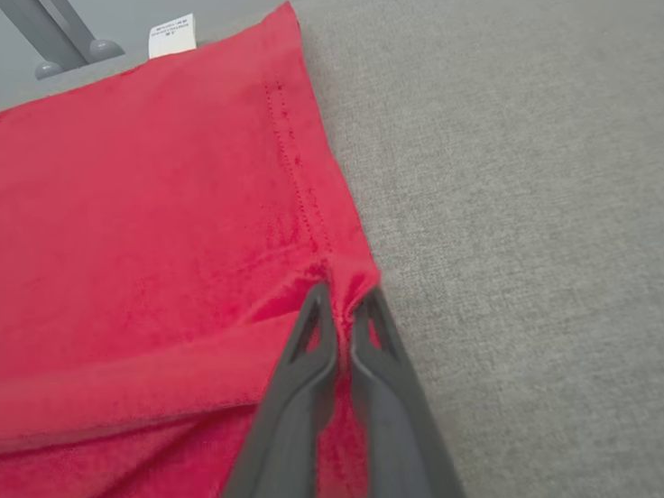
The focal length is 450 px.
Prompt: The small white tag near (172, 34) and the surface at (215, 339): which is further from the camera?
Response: small white tag near (172, 34)

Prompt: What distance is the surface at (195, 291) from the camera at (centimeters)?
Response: 14.1

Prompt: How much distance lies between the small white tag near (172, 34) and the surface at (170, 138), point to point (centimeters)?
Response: 8.7

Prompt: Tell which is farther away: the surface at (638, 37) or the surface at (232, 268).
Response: surface at (638, 37)

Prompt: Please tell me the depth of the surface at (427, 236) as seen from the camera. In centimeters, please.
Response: 13.8

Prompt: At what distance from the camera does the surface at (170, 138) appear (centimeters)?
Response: 18.7

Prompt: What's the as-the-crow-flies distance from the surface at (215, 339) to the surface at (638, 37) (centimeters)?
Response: 18.9

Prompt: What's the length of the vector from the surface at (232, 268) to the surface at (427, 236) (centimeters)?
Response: 6.2

